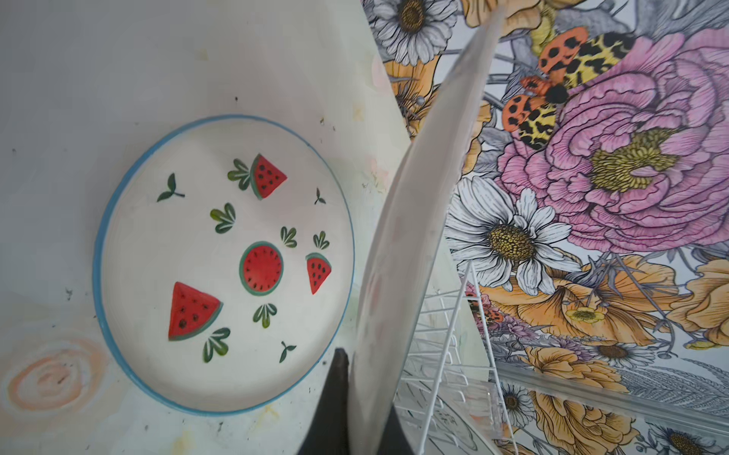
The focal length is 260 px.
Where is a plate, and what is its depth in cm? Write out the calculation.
Pixel: (224, 256)
Endpoints: (94, 259), (353, 270)
Size in pixels = sqrt((353 - 94)^2 + (270 - 259)^2) = 259 px
Physical size: about 20.6 cm
Depth = focal length * physical size / size in pixels = 260 * 20.6 / 259 = 20.7 cm
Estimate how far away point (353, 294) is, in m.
0.313
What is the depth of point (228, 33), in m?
0.211
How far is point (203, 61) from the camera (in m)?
0.194
